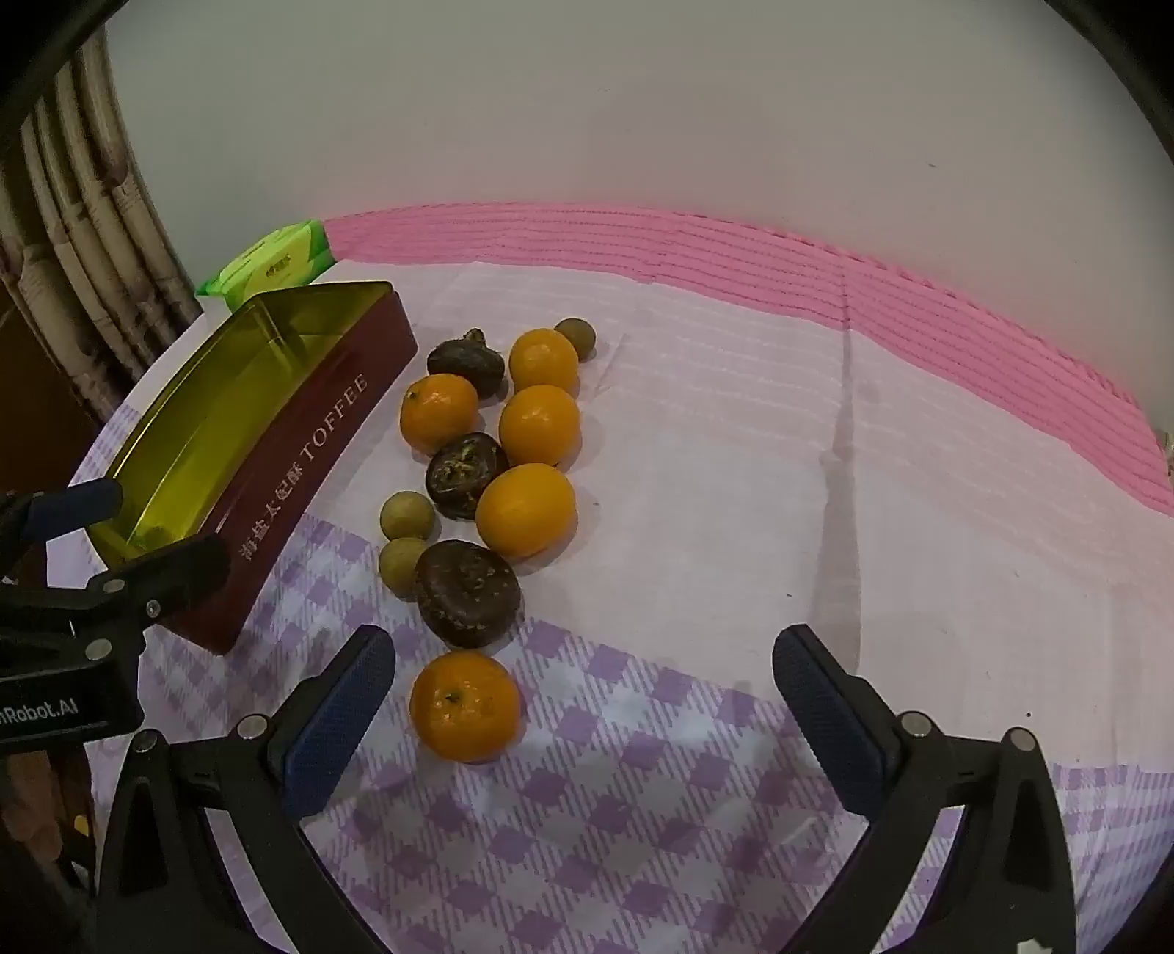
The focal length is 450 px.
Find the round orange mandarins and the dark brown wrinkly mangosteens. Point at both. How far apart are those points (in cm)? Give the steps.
Round orange mandarins: pixel (525, 508), depth ≈ 16.8 cm
Dark brown wrinkly mangosteens: pixel (468, 593), depth ≈ 15.3 cm
Difference in the image plane ≈ 3.5 cm
Depth difference = 16.8 − 15.3 = 1.5 cm
Straight-line distance = √(difference in the image plane² + depth difference²) = √(3.5² + 1.5²) = 3.8 cm
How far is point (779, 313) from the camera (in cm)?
27.6
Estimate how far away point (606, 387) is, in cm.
24.2
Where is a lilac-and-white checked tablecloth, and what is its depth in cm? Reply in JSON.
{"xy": [661, 808], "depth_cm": 12.9}
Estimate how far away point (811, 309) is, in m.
0.28
